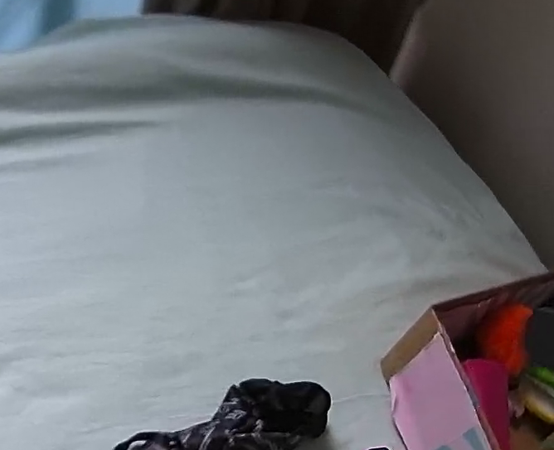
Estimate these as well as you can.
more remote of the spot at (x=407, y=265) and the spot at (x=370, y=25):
The spot at (x=370, y=25).
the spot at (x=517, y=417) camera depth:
467 millimeters.
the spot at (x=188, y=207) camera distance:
512 millimeters.
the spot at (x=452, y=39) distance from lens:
899 millimeters.
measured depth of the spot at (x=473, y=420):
356 millimeters.
